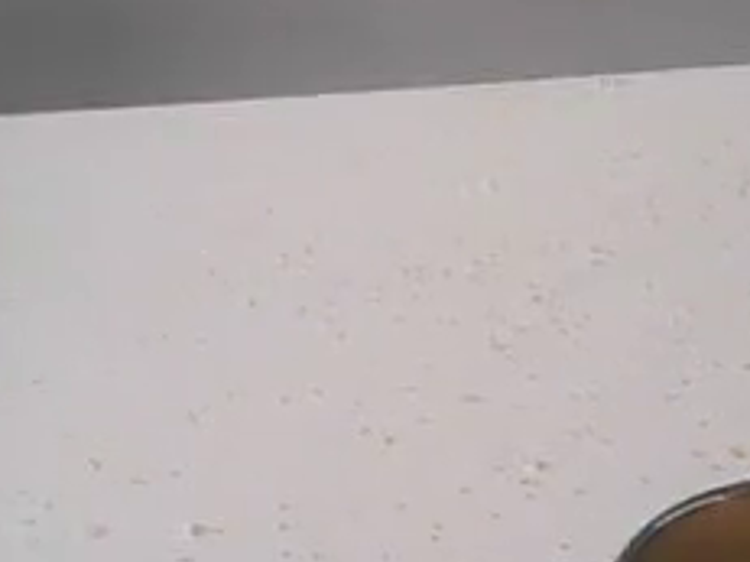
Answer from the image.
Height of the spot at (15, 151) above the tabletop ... 0.0 centimeters
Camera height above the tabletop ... 25.0 centimeters
